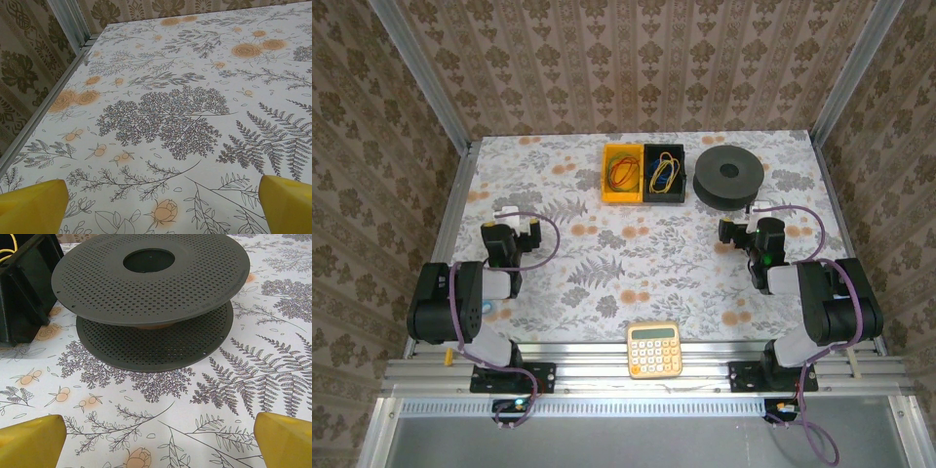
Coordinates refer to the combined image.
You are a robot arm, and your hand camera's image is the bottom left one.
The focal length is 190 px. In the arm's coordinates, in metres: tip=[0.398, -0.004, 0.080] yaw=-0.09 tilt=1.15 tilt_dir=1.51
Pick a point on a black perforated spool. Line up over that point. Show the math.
Black perforated spool: at (151, 278)
Spot straight below the gripper: (164, 454)
Gap right in the picture ≈ -0.005 m
Gap up in the picture ≈ 0.130 m
Picture right, in the arm's axes = (cos(yaw), sin(yaw)) = (cos(-0.09), sin(-0.09)) = (0.996, -0.090)
Picture up, in the arm's axes = (-sin(yaw), cos(yaw)) = (0.090, 0.996)
Move = gap right * picture right + gap up * picture up = -0.005 * (0.996, -0.090) + 0.130 * (0.090, 0.996) = (0.007, 0.130) m
Goal = tip + move = (0.398, -0.004) + (0.007, 0.130) = (0.405, 0.126) m
Length of the move = sqrt(0.007^2 + 0.130^2) = 0.130 m
Lined up already (within 0.02 m)? 0.130 >= 0.02, so no
